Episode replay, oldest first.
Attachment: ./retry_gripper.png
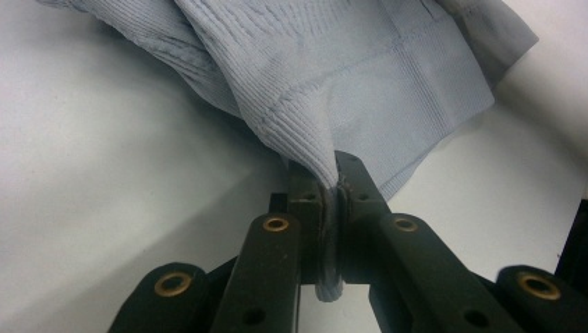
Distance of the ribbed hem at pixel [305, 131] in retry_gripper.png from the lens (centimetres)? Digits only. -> 9.4
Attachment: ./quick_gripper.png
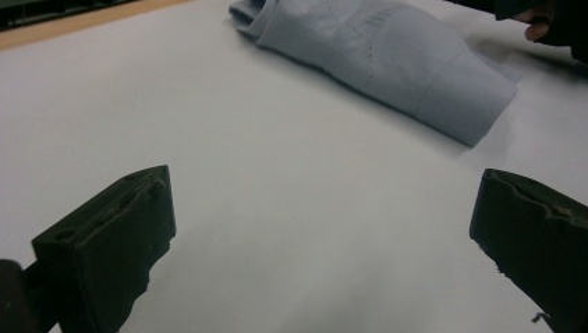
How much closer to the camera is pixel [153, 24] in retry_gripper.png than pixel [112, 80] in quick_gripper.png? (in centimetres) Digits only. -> 18.3
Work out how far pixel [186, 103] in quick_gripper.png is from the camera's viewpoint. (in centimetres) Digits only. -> 26.3
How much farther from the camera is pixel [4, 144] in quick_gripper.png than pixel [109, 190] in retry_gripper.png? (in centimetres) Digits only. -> 10.8
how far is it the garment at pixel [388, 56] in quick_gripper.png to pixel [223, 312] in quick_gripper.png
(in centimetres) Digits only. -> 23.7
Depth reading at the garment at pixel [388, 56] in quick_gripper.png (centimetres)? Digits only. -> 26.6
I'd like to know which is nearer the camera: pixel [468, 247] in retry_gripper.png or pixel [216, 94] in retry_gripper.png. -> pixel [216, 94] in retry_gripper.png
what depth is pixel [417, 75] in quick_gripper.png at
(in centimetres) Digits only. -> 25.3
